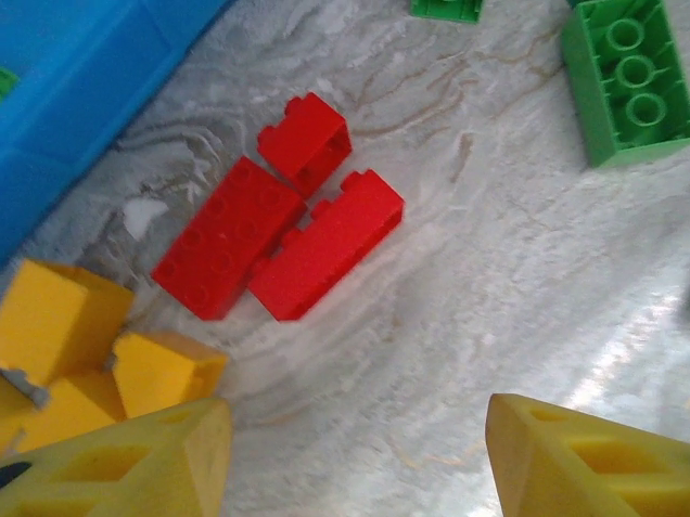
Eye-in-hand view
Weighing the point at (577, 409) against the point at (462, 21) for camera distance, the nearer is the point at (577, 409).
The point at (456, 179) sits 18.6 cm from the camera.
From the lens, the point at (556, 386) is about 17.0 cm away.
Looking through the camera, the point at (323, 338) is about 18.2 cm away.
